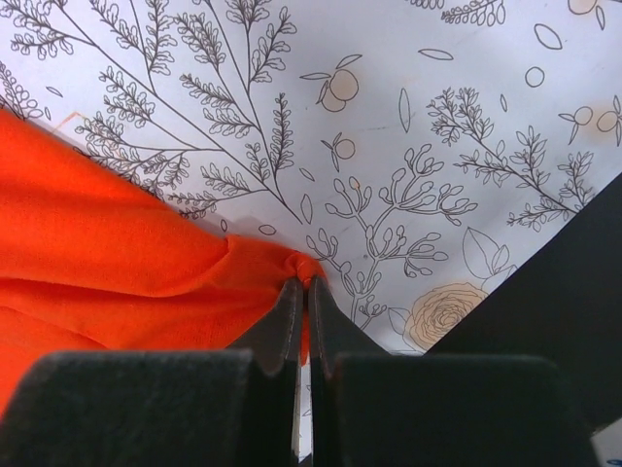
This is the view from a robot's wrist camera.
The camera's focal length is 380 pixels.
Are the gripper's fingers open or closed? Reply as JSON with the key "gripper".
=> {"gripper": "closed"}
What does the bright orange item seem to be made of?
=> Thin, soft fabric
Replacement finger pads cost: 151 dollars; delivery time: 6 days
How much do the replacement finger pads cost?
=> 151 dollars
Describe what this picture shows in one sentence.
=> A dark gripper pinches the edge of a bright orange cloth above a white surface printed with line-drawn plants and flowers.
Which is at less depth: the cloth @ [146, 263] or the spot at pixel [104, 47]?
=> The spot at pixel [104, 47]
